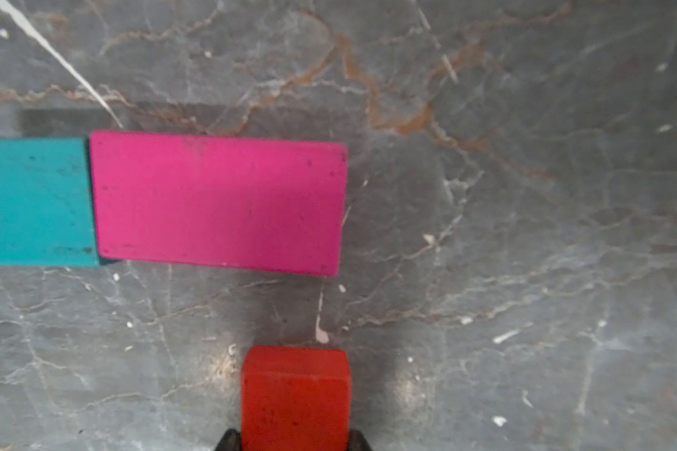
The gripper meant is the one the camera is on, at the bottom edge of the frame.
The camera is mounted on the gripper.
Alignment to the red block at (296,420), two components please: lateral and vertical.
2 mm left and 19 mm up.

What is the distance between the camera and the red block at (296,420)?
80 mm.

